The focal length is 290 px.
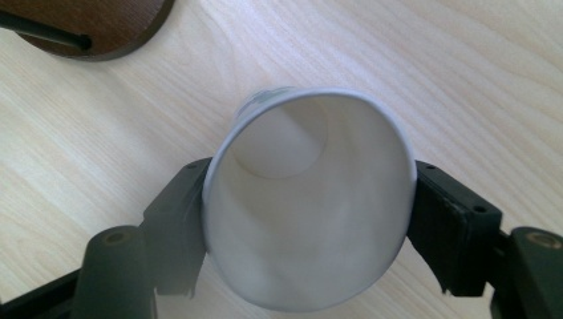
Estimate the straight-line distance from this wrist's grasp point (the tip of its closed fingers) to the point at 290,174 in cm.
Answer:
5.2

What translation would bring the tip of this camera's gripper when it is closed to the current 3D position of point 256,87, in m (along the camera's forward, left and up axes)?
(0.055, 0.023, 0.048)

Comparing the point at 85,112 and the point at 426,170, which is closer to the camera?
the point at 426,170

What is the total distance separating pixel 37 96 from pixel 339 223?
190 millimetres

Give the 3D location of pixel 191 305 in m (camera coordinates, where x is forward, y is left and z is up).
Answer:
(0.189, 0.059, -0.096)

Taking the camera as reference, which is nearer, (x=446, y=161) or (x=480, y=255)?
(x=480, y=255)

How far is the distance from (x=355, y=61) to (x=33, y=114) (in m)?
0.195

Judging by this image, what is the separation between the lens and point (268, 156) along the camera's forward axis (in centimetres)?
16.4

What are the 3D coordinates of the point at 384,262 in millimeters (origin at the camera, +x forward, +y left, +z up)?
(90, -33, -33)

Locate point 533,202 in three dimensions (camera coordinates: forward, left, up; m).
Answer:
(0.171, -0.151, -0.026)

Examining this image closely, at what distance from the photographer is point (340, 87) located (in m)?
0.167

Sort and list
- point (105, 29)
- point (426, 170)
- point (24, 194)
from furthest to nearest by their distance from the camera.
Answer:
point (24, 194), point (105, 29), point (426, 170)

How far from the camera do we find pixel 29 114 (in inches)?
6.87

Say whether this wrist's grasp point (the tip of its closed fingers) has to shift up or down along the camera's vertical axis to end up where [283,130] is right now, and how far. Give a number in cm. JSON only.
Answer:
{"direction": "up", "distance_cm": 2.2}

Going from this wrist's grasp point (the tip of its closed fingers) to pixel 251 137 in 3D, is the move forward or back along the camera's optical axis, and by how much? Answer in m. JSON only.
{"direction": "forward", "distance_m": 0.050}

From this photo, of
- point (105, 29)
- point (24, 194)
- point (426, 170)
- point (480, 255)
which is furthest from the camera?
point (24, 194)

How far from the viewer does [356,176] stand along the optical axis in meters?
0.115

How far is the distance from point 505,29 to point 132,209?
24.1 cm

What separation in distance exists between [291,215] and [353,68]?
92 millimetres

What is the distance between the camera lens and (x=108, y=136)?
0.175 metres

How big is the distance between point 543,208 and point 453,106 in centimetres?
8.3

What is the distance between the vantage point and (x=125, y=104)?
6.75 inches

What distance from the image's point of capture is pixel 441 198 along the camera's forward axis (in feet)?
0.246

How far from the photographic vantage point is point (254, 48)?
0.164m

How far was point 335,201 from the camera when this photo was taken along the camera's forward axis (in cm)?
12.5

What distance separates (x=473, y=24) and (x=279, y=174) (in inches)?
5.33

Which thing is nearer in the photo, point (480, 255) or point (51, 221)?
point (480, 255)
